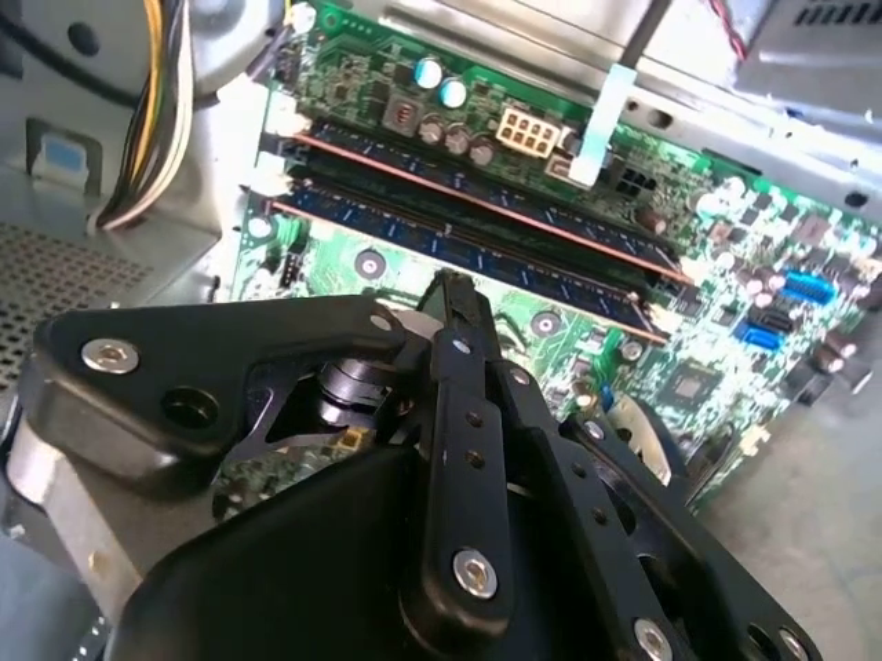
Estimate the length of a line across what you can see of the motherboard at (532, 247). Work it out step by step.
Physical size ≈ 24.2 cm
Edge pixels: (263, 139), (864, 382)
Apparent size = √((864 - 263)² + (382 - 139)²) = 648 px
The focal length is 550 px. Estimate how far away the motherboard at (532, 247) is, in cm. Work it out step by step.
Distance = focal length · physical size / apparent size = 550 · 24.2 / 648 = 20.5 cm
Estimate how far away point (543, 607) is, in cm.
7.0
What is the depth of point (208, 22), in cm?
18.1
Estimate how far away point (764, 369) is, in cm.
23.2
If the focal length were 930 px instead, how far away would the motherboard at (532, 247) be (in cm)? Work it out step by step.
Distance = focal length · physical size / apparent size = 930 · 24.2 / 648 = 34.7 cm
